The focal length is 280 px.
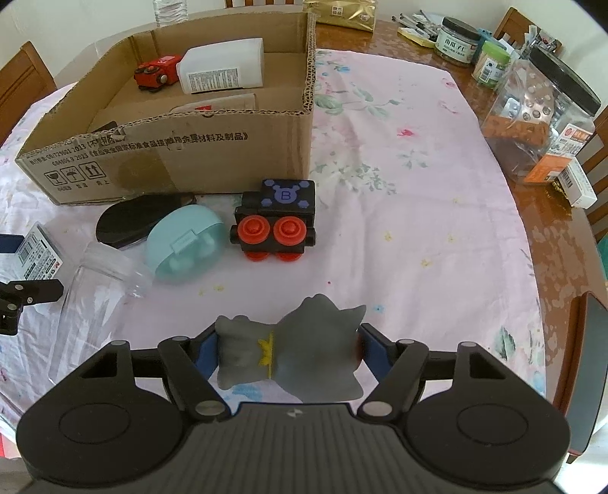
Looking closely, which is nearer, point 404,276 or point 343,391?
point 343,391

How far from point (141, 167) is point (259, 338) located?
144 millimetres

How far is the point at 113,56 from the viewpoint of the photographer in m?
0.229

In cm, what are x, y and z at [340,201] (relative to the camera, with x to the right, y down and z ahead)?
(3.4, -4.5, 20.8)

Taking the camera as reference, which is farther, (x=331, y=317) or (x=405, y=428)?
(x=331, y=317)

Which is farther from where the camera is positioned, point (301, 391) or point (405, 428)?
point (301, 391)

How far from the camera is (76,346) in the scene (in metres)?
0.157

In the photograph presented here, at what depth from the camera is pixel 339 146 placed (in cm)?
23.1

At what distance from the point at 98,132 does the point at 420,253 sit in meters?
0.239

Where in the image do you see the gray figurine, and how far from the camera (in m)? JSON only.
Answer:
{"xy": [293, 353], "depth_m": 0.118}

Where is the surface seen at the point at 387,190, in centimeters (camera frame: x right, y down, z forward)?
(7.5, -5.6, 21.4)

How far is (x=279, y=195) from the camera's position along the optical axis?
17.6 centimetres

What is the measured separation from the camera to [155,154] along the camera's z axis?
15.9cm

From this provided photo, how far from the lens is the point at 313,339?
0.387 ft

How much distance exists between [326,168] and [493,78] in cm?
37.6

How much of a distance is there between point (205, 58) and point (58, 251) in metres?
0.228

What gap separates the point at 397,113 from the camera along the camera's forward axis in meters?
0.258

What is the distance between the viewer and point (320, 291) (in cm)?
18.0
